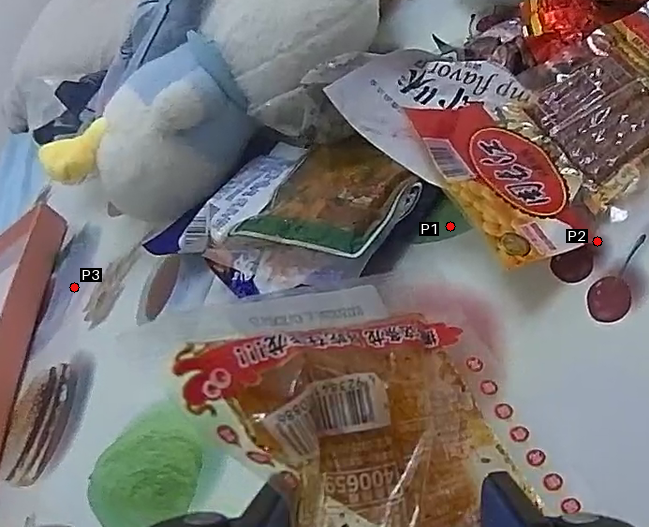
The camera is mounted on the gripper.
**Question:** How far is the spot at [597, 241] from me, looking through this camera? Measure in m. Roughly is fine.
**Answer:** 0.27 m

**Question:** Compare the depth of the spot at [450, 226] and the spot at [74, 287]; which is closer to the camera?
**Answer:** the spot at [450, 226]

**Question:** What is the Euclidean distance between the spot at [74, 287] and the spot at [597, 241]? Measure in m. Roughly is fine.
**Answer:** 0.41 m

